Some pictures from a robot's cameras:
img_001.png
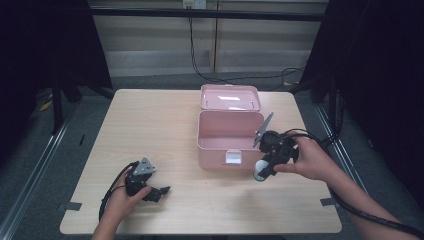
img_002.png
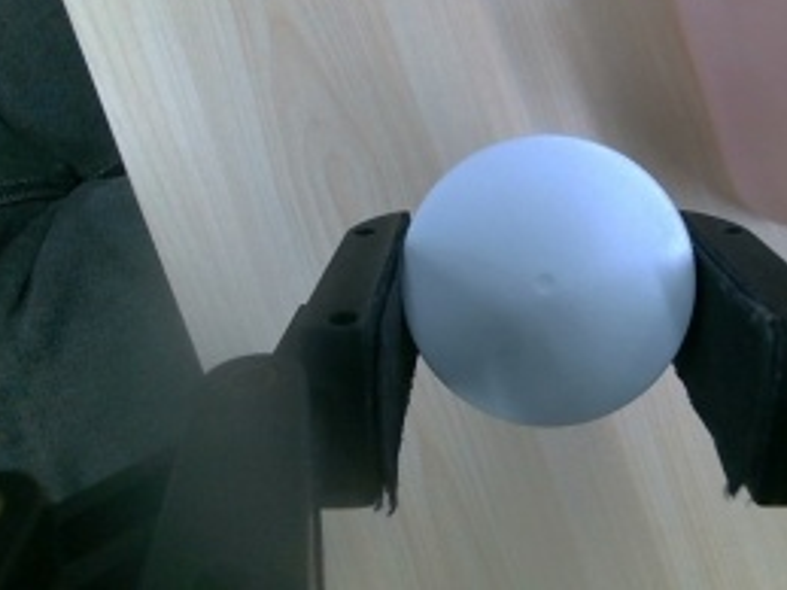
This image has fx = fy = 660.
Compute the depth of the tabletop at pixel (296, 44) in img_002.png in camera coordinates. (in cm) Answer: About 22.7 cm.
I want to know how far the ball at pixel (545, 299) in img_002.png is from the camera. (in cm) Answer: About 7.8 cm.
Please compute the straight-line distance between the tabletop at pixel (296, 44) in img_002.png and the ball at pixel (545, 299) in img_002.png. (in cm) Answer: About 18.0 cm.
